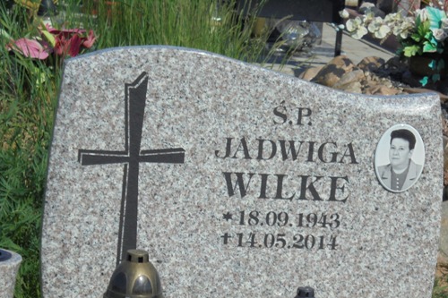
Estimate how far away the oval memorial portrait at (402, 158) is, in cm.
269.0
